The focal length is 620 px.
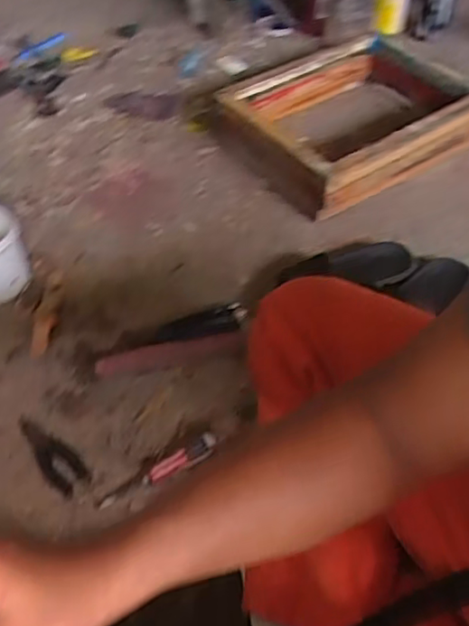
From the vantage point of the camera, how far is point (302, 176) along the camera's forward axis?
115.7cm

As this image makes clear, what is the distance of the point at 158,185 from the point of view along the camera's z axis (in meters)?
1.207

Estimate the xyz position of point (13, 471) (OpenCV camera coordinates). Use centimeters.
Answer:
(-30.3, 21.6, 85.0)

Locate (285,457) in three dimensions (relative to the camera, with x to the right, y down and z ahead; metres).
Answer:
(0.034, 0.098, 0.426)

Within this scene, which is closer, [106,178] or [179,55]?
[106,178]

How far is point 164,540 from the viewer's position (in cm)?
39.3

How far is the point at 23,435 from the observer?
883 mm

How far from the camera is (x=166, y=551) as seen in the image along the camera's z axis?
0.393 metres

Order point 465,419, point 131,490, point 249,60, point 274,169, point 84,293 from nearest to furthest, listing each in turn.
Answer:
point 465,419
point 131,490
point 84,293
point 274,169
point 249,60

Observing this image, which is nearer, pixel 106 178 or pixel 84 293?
pixel 84 293

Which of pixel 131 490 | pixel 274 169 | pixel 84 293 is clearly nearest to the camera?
pixel 131 490

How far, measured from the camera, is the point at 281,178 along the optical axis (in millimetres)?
1170

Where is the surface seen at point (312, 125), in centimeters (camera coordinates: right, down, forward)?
(16.1, -38.9, 129.0)

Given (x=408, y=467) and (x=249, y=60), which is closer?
(x=408, y=467)

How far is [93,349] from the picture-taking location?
3.172ft

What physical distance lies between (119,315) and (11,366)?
18.6 cm

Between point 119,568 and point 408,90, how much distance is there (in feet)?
3.801

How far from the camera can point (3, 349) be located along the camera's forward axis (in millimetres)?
984

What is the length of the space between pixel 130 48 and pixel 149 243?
1.982 ft

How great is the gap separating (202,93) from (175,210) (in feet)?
1.186

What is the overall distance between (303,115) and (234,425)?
69.9cm

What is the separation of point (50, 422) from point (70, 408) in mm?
34

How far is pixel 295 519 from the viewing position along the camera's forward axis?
0.428 m
